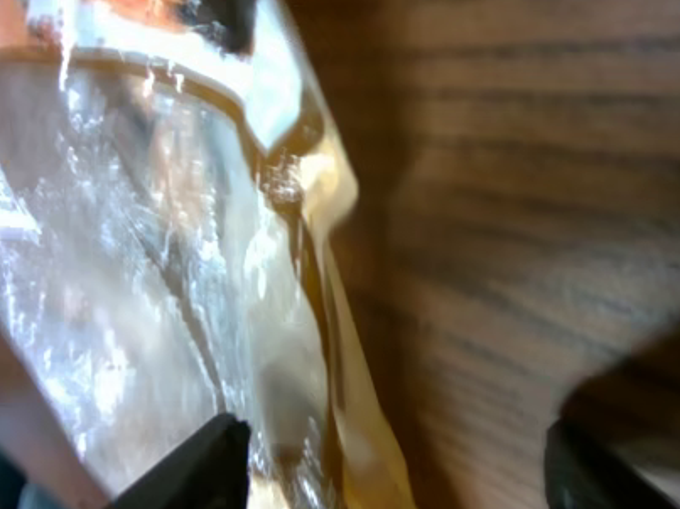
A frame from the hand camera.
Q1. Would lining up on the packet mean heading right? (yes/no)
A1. No.

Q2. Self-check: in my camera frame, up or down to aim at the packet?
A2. Up, in the image.

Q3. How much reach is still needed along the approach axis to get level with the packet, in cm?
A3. 4.5 centimetres more.

